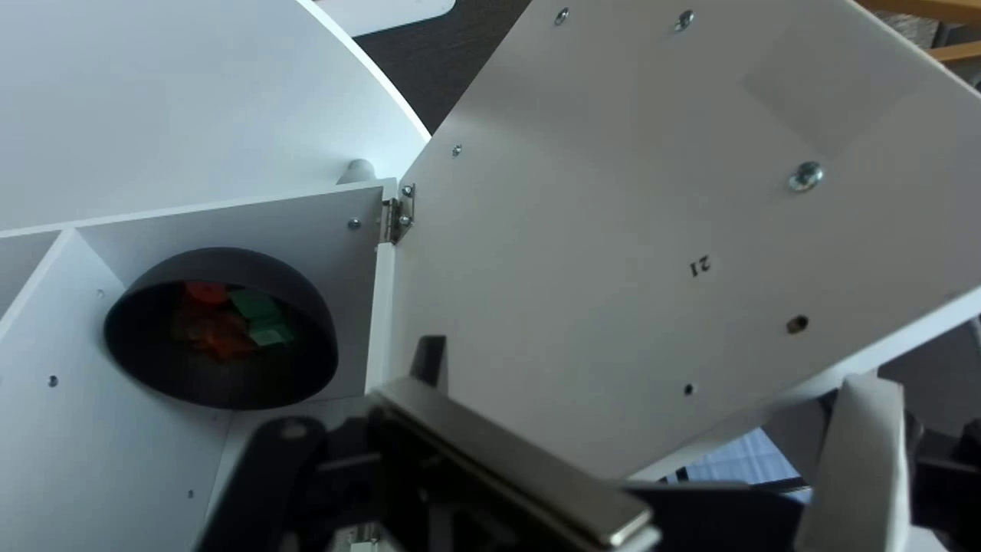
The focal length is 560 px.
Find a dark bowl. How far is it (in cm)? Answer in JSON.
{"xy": [223, 368], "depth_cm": 49.8}
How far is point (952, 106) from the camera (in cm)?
12.4
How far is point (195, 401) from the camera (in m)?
0.49
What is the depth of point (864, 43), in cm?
14.6
